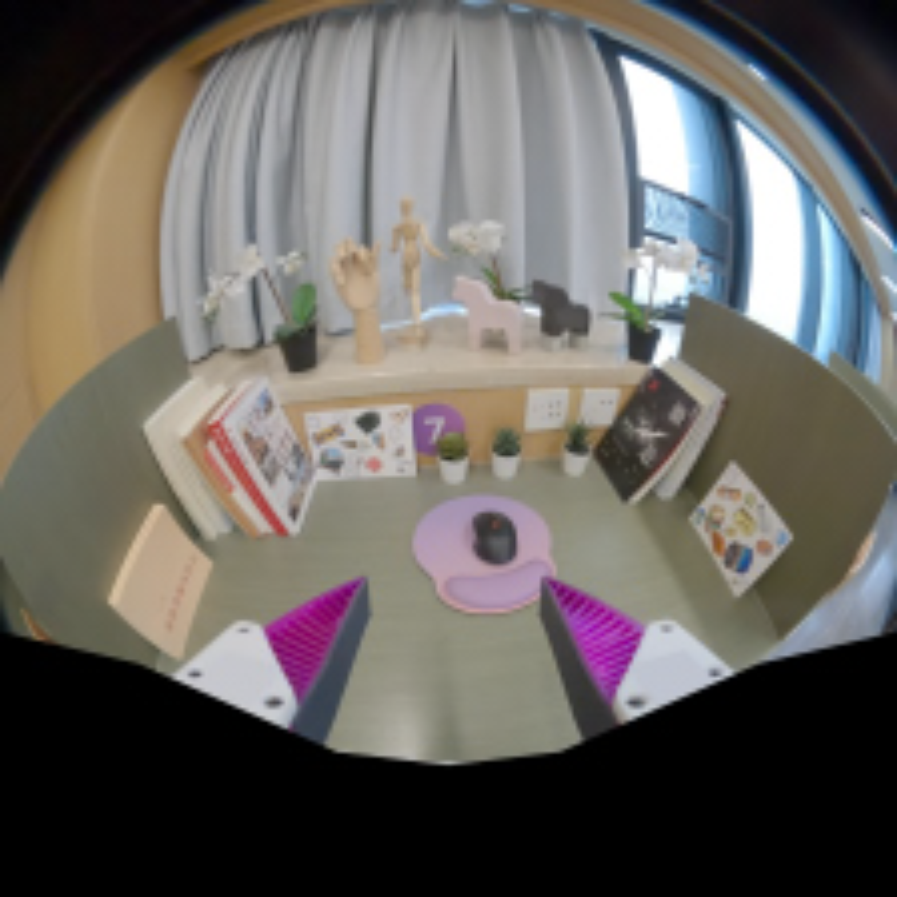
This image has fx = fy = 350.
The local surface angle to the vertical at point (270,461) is 12 deg.
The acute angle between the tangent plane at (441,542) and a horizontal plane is 1 deg.
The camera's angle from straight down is 55 deg.
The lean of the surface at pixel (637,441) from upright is 25 deg.
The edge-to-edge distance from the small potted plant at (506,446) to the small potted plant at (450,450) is 54 millimeters.
